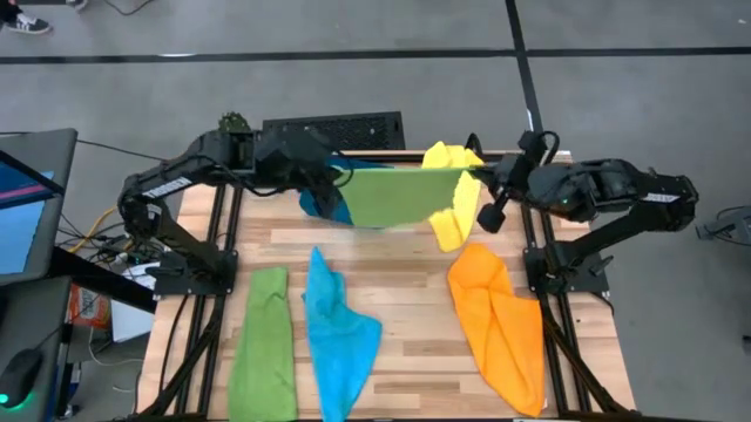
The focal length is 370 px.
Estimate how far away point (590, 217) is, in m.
0.60
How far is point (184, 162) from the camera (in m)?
0.56
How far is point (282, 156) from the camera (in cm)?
54.1
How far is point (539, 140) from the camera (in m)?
0.64
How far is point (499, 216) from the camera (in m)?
0.64
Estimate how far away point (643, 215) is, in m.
0.73
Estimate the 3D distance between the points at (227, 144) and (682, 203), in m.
0.75
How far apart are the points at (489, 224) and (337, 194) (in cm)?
26.3
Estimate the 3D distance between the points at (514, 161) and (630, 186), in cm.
16.3
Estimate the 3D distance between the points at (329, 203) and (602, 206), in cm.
41.8
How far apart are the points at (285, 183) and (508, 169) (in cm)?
36.0
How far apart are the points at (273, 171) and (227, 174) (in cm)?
6.7
